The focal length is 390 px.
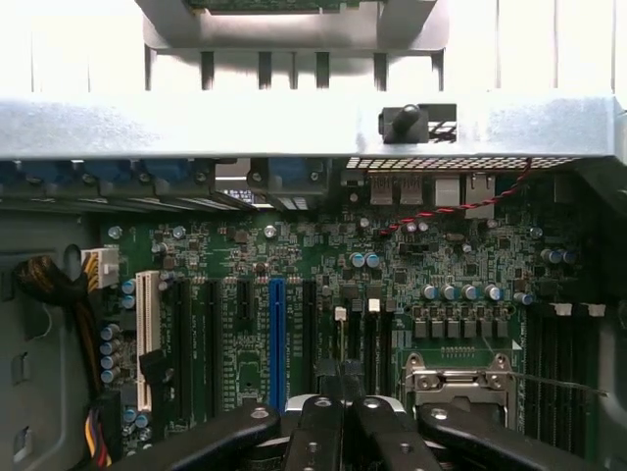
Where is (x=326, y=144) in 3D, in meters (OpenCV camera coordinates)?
(0.004, -0.024, 0.099)

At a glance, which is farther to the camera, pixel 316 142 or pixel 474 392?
pixel 474 392

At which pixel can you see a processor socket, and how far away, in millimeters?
[456, 384], 246 millimeters

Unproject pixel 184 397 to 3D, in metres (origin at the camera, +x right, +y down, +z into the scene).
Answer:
(-0.082, 0.101, 0.247)

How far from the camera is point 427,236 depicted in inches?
9.80

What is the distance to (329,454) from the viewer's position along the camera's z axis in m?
0.08

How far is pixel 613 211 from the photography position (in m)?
0.24

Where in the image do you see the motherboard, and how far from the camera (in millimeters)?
[441, 255], 249 millimeters

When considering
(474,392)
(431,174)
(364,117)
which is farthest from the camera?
(474,392)

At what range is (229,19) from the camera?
254 millimetres

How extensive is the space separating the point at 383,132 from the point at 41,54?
276 millimetres

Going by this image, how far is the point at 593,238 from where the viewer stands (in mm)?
247

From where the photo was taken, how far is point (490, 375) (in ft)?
0.81

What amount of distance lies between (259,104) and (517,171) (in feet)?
0.56

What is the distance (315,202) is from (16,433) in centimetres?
18.8

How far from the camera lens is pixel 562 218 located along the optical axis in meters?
0.25

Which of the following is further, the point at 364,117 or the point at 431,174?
the point at 431,174

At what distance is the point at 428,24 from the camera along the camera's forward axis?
0.26 metres

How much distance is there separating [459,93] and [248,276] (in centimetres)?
18.2
